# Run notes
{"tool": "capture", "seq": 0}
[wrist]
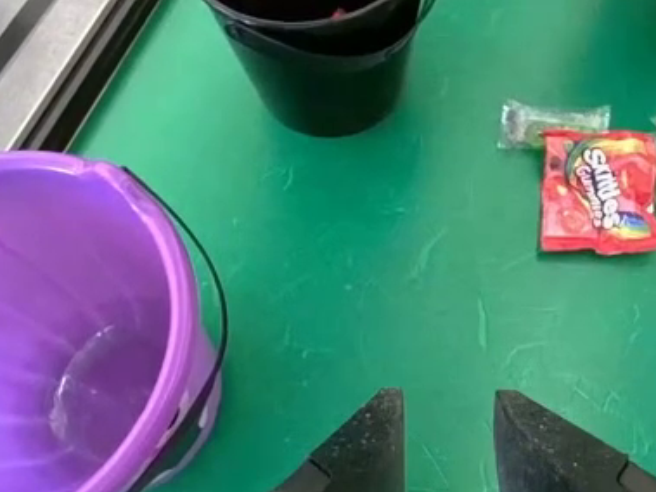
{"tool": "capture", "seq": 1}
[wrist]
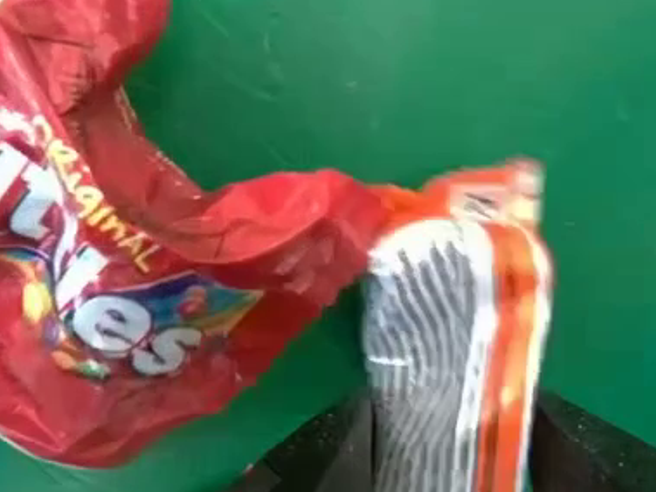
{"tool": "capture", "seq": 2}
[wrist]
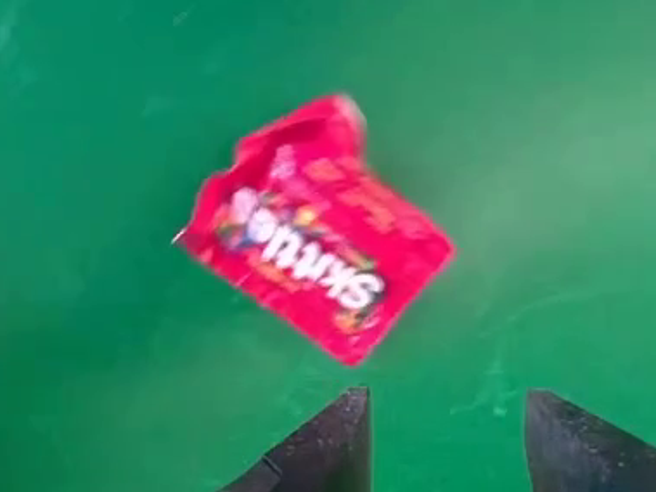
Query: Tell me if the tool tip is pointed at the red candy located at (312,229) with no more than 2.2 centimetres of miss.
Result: no
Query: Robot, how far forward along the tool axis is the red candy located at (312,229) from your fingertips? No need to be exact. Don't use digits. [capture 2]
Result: nine centimetres
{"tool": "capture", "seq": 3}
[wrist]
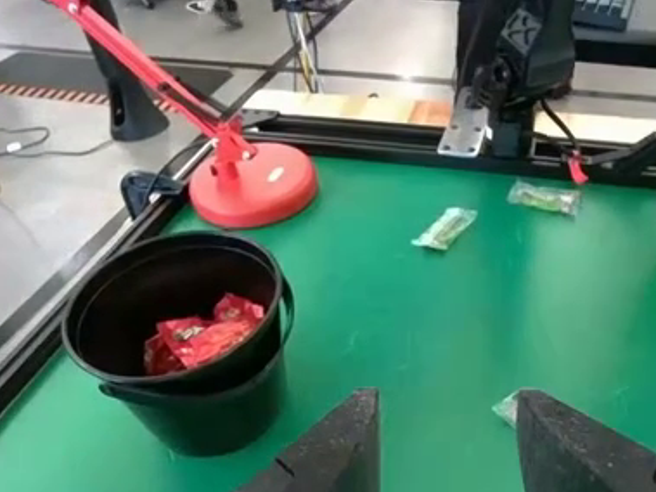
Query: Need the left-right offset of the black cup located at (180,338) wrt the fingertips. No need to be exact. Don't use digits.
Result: eighteen centimetres left
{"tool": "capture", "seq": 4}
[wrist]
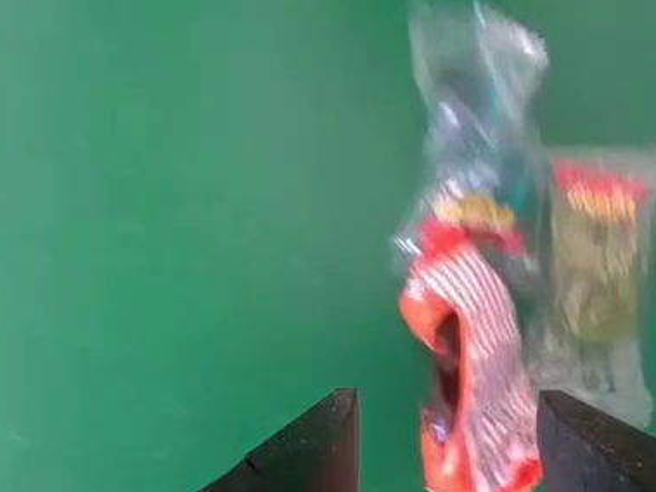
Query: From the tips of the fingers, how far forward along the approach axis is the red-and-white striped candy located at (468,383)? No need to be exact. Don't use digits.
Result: two centimetres
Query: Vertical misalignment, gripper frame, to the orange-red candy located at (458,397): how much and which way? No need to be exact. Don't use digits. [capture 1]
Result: one centimetre up
